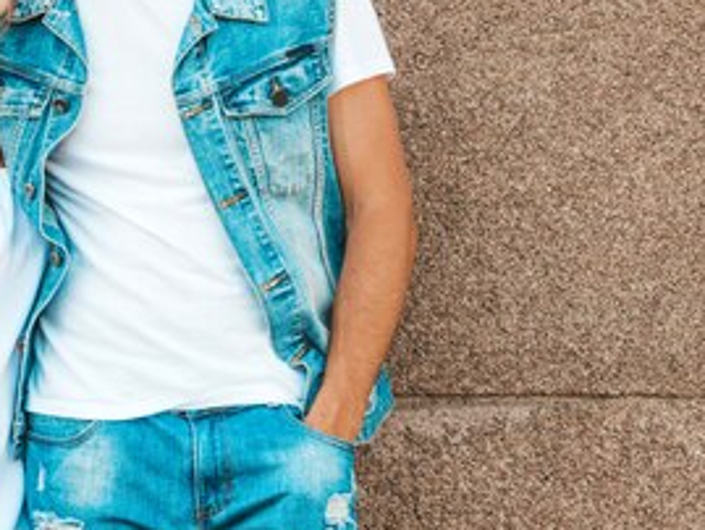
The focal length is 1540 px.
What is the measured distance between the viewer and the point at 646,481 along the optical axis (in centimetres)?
341

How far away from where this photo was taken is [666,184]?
11.1ft

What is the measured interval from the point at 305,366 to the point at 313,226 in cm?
24

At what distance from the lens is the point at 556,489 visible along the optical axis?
339 cm

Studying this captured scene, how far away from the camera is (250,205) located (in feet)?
8.32

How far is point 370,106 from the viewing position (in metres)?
2.62

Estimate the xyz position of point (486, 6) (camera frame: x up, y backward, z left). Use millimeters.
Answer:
(559, -3343, -289)

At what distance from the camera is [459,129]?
11.0 feet

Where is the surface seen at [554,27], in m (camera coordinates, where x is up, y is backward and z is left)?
(0.52, -3.36, -0.44)

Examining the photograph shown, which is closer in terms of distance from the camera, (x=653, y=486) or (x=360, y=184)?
(x=360, y=184)

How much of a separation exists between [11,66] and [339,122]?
562 mm

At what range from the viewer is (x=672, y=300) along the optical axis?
3.40 m

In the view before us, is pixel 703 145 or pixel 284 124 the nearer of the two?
pixel 284 124

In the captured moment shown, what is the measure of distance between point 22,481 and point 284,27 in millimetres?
890

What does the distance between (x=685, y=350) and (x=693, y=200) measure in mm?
328

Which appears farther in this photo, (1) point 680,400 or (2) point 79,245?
(1) point 680,400

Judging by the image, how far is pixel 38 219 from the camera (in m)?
2.53

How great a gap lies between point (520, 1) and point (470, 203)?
45 cm

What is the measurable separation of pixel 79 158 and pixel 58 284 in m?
0.21

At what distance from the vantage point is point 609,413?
3.39 meters

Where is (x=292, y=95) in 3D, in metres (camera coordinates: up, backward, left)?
(0.29, -2.60, 0.10)
